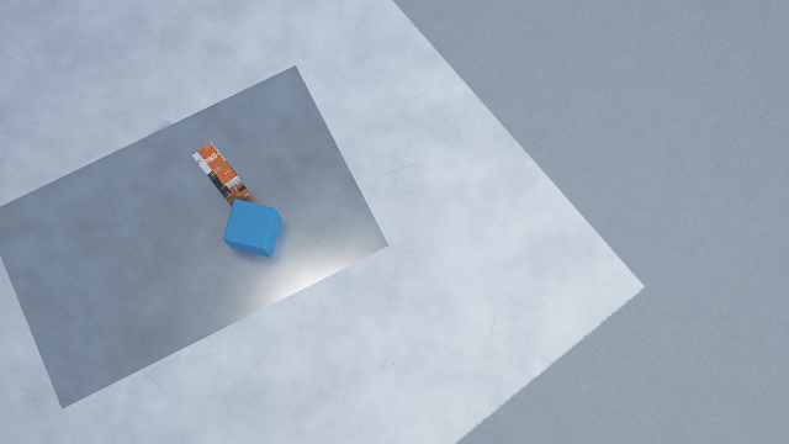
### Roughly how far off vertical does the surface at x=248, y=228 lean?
90°

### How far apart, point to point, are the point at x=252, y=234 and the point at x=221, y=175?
73 mm

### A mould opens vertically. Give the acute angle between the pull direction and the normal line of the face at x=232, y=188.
89°

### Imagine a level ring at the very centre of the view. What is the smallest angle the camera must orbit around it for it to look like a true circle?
14°

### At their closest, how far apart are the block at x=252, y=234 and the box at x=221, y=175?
10 mm

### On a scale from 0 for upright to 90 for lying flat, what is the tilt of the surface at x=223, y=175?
89°

